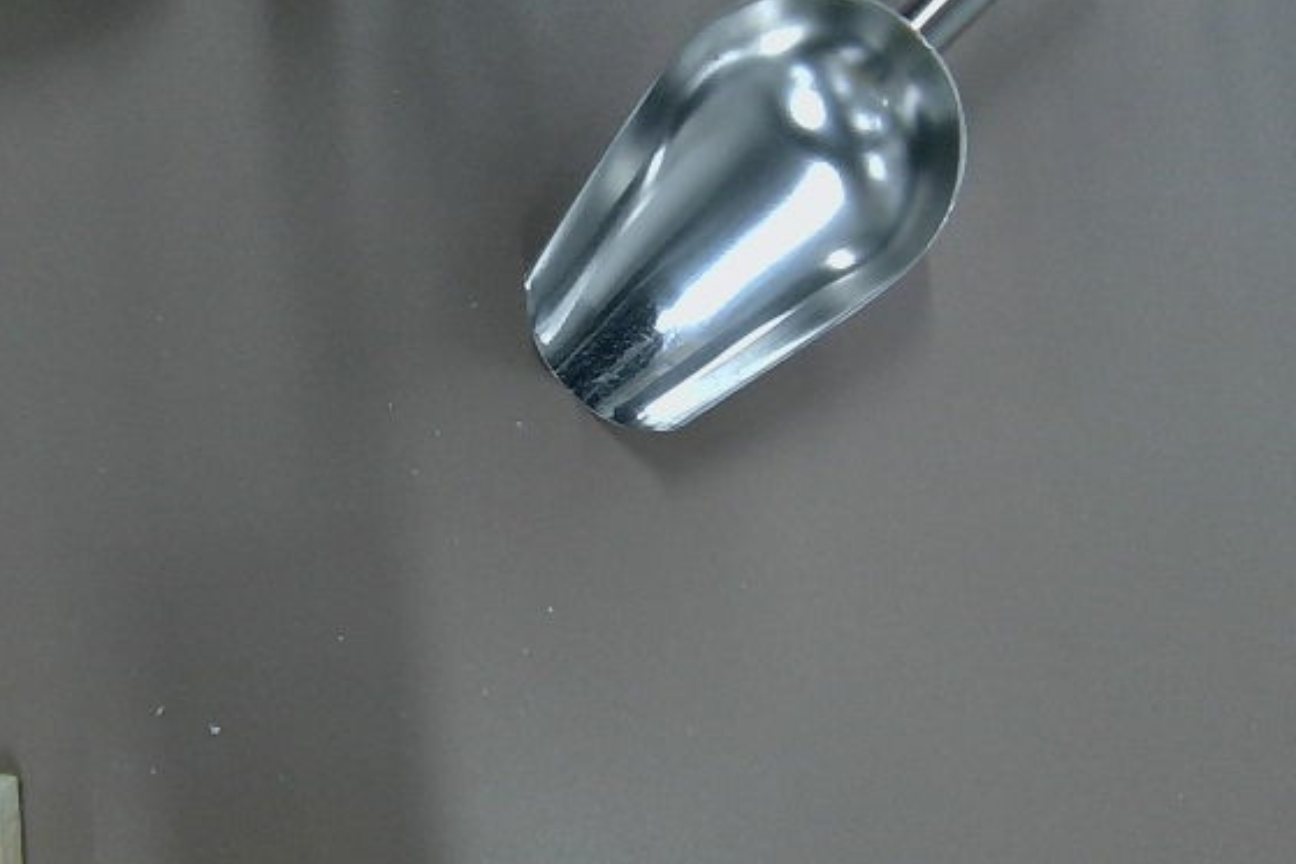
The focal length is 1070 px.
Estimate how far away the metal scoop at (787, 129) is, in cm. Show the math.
Real span ≈ 9.6 cm
Endpoints: (691, 44), (925, 252)
Apparent span = sqrt((925 - 691)^2 + (252 - 44)^2) = 313 px
Depth = focal length * real span / apparent span = 1070 * 9.6 / 313 = 32.8 cm
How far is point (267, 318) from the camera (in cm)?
36.4
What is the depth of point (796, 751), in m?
0.357
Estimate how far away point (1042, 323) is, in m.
0.361
